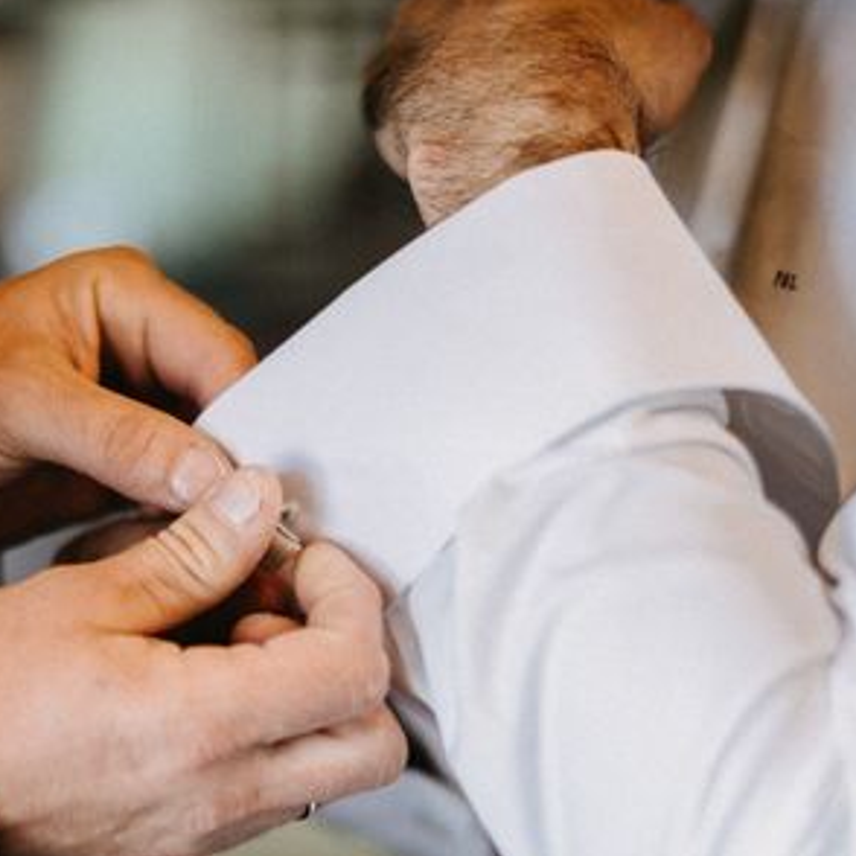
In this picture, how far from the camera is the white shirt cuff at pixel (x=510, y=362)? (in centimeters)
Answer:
53.3
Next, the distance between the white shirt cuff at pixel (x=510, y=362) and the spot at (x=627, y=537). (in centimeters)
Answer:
6.4
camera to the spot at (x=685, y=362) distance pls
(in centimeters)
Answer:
52.2
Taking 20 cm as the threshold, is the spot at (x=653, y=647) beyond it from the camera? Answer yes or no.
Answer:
yes
